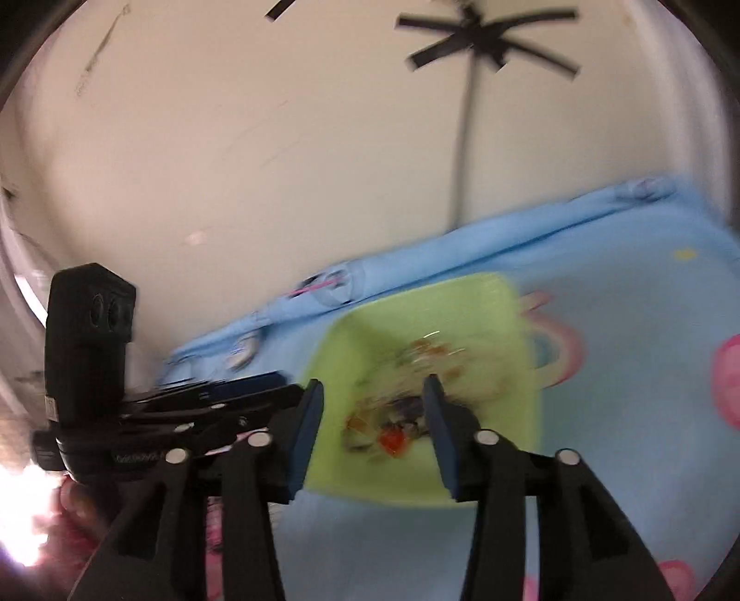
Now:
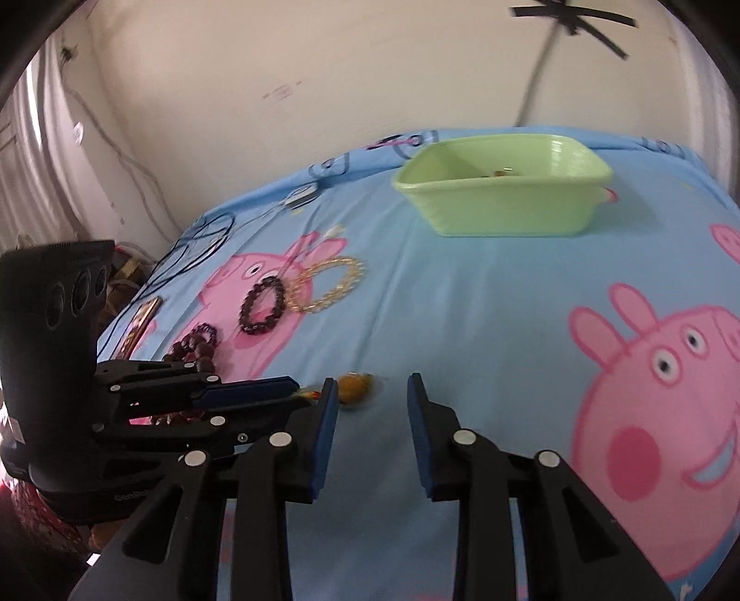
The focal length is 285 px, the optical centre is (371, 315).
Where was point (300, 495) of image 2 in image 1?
on the gripper
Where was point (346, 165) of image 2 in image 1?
[275, 317]
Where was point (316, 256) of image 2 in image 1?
hidden
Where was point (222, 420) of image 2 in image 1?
on the gripper
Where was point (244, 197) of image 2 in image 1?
[199, 343]
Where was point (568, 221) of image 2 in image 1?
hidden
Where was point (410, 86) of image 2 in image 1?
[314, 210]
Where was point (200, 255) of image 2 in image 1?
hidden
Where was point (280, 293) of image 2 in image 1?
hidden
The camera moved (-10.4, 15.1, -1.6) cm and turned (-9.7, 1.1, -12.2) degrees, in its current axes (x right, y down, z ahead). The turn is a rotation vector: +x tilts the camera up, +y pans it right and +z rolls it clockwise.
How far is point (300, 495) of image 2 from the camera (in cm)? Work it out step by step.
Match in image 1: it moves with the camera, so can't triangulate
Depth by eye ≈ 6.2 cm
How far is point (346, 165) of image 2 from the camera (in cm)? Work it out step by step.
Match in image 1: (275, 317)
Lens distortion: too large to triangulate
Depth by eye ≈ 42.8 cm
